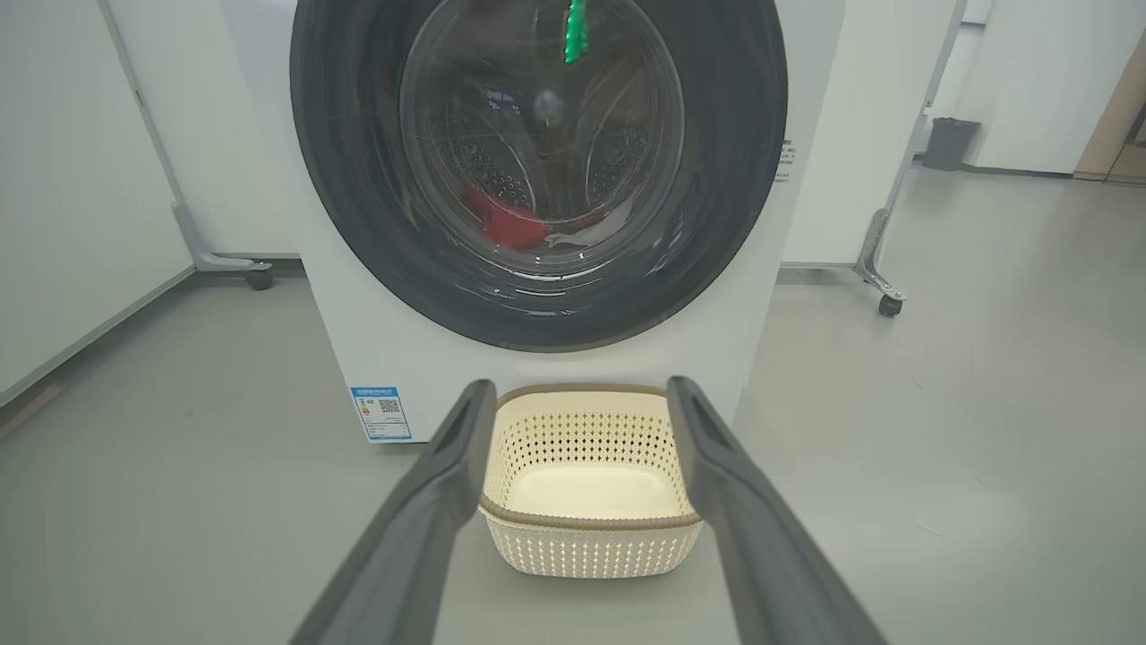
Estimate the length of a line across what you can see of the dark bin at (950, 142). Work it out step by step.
Actual size ≈ 28.7 cm
Edge pixels: (943, 170), (957, 119)
Apparent size = sqrt((957 - 943)^2 + (170 - 119)^2) = 53 px
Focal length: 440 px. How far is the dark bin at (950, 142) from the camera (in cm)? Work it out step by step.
Depth = focal length * actual size / apparent size = 440 * 28.7 / 53 = 238.3 cm
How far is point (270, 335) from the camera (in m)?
0.90
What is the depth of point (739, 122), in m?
0.41
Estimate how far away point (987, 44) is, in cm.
218.7
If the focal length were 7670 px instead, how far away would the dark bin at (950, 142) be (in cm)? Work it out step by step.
Depth = focal length * actual size / apparent size = 7670 * 28.7 / 53 = 4153.4 cm
